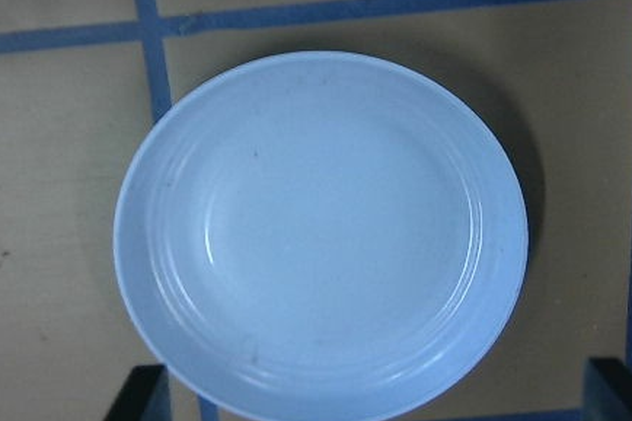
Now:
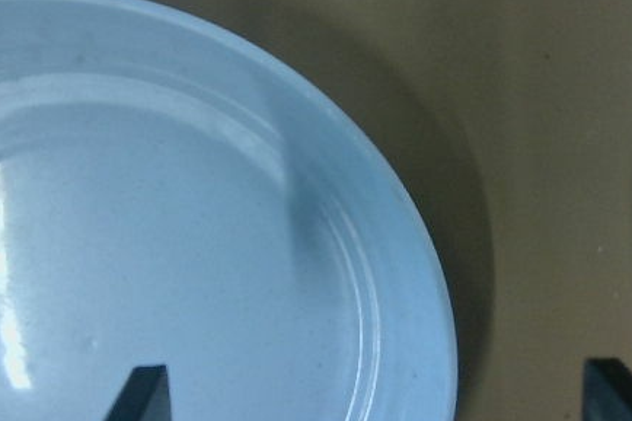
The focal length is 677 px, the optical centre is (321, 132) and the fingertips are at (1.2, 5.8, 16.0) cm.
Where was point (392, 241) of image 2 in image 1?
[491, 177]
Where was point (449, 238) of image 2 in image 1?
[524, 176]
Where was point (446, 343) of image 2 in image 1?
[521, 231]
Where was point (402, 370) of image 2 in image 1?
[494, 247]
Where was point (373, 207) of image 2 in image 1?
[483, 159]
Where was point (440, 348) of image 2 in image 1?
[517, 234]
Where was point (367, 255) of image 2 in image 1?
[477, 185]
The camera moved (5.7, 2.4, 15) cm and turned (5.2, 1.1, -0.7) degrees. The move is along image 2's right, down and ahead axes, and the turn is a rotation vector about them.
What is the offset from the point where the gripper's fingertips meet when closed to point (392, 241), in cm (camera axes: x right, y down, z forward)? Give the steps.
Match in image 1: (491, 177)
Lens distortion: small
Corrected for the turn = (491, 177) rotated by (-5.2, -1.1, 0.7) degrees = (478, 241)
Disparity in x = 478 − 392 = 86 px
Pixels from centre = 478 − 321 = 157 px
Depth = (focal length × move right − pixels from centre × move ahead) / disparity = (677 × 5.7 − 157 × 15) / 86 = (3858.9 − 2355) / 86 = 1503.9 / 86 = 17.5 cm
Right of the camera = (x − centre x) × depth / focal length = (392 − 321) × 17.5 / 677 = 1.8 cm
Down from the camera = (y − centre y) × depth / focal length = (241 − 132) × 17.5 / 677 = 2.8 cm
Offset = (right, down, depth) − fingertips = (1.8, 2.8, 17.5) − (1.2, 5.8, 16.0) = (0.6, -3.0, 1.5) cm
Between the fingers? no
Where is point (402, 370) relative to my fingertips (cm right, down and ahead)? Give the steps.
Match in image 1: (494, 247)
Lens distortion: small
Corrected for the turn = (494, 247) rotated by (-5.2, -1.1, 0.7) degrees = (482, 313)
Disparity in x = 482 − 402 = 80 px
Pixels from centre = 482 − 321 = 161 px
Depth = (focal length × move right − pixels from centre × move ahead) / disparity = (677 × 5.7 − 161 × 15) / 80 = (3858.9 − 2415) / 80 = 1443.9 / 80 = 18.0 cm
Right of the camera = (x − centre x) × depth / focal length = (402 − 321) × 18.0 / 677 = 2.2 cm
Down from the camera = (y − centre y) × depth / focal length = (370 − 132) × 18.0 / 677 = 6.3 cm
Offset = (right, down, depth) − fingertips = (2.2, 6.3, 18.0) − (1.2, 5.8, 16.0) = (1.0, 0.5, 2.0) cm
Between the fingers? no
